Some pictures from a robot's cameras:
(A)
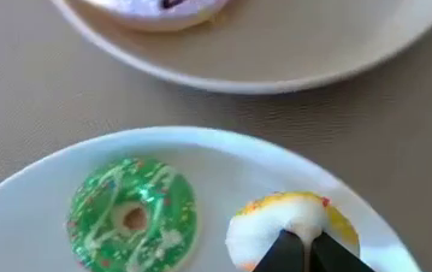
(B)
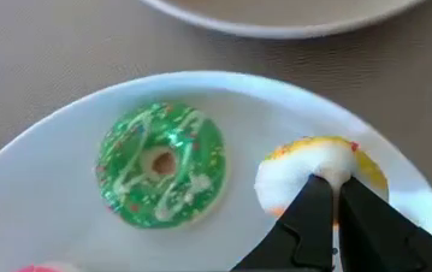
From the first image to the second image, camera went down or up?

down

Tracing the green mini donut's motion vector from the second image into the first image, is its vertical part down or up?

down

